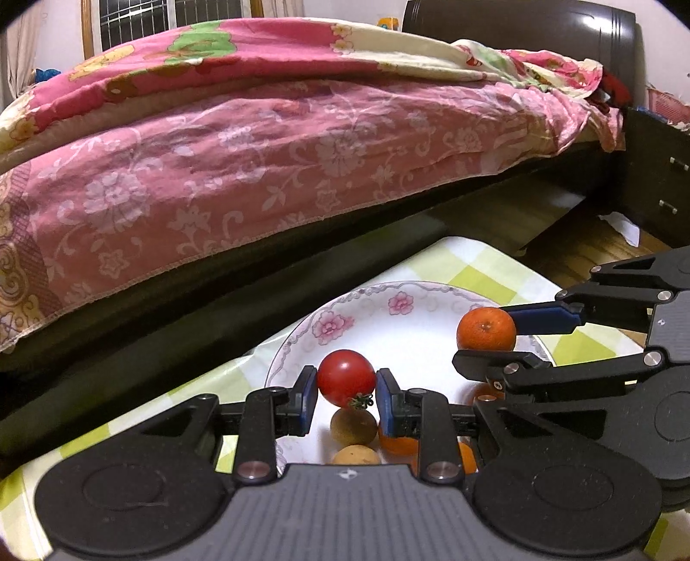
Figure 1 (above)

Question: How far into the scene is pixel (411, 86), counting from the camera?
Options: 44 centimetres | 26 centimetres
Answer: 26 centimetres

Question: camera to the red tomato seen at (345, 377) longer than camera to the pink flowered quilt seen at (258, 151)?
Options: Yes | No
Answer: No

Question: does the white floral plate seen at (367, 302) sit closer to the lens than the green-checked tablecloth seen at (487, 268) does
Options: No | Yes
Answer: Yes

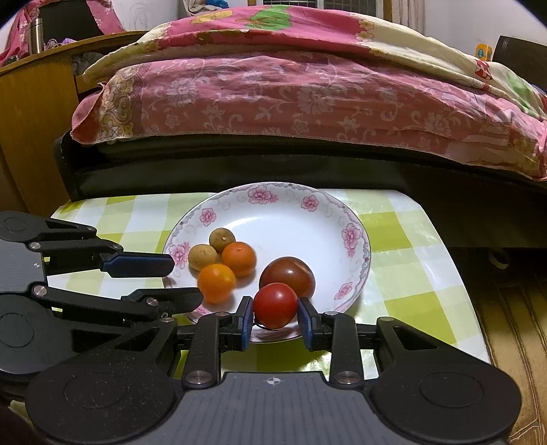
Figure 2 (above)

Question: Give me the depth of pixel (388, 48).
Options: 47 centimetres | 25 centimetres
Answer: 25 centimetres

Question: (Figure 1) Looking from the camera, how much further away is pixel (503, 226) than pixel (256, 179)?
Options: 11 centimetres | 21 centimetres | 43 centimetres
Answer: 21 centimetres

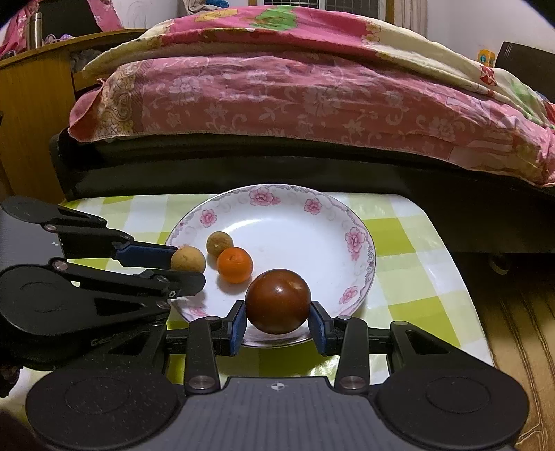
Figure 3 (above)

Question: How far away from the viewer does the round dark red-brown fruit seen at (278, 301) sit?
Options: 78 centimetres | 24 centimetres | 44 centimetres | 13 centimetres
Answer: 13 centimetres

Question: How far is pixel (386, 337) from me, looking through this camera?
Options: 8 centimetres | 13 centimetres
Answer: 8 centimetres

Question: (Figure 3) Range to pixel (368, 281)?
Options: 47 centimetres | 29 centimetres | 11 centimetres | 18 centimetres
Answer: 18 centimetres

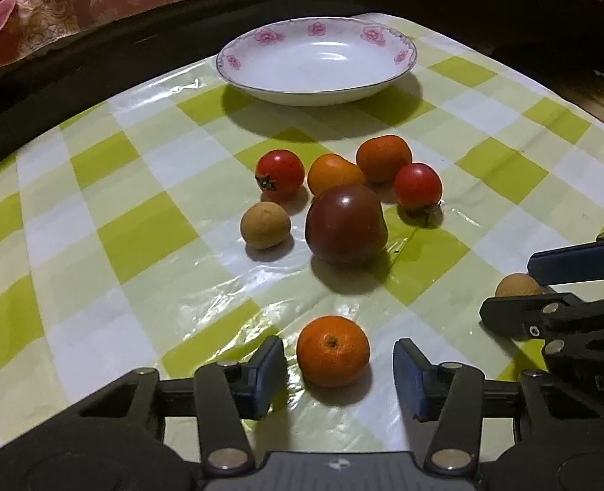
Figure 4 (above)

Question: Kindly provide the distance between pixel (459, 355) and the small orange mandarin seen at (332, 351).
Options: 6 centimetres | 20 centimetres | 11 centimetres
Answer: 6 centimetres

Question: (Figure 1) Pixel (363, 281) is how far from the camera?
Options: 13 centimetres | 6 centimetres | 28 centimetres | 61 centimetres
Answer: 28 centimetres

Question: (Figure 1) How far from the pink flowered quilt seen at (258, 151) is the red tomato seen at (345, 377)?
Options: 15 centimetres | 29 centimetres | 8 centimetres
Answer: 15 centimetres

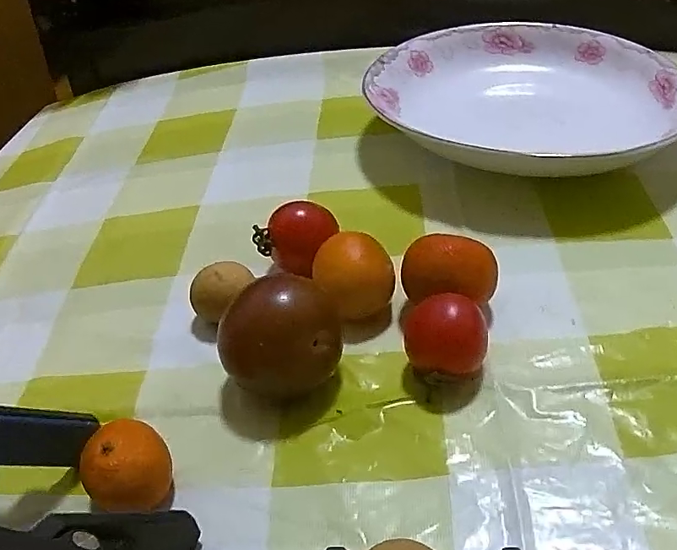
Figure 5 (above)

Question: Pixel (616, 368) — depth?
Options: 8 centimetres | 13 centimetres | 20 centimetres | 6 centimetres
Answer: 20 centimetres

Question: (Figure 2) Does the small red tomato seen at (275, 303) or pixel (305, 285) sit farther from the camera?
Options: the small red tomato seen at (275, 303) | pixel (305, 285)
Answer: pixel (305, 285)

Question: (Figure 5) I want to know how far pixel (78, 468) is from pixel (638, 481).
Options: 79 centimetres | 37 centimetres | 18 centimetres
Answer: 18 centimetres

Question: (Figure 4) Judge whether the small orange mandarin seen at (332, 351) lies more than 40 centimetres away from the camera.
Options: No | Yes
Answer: No

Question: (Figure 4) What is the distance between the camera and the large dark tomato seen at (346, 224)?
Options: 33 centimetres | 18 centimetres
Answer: 18 centimetres

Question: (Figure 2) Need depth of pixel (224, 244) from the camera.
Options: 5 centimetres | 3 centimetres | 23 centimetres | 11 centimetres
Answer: 23 centimetres

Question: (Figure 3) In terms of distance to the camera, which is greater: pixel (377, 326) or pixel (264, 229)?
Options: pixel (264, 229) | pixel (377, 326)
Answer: pixel (264, 229)

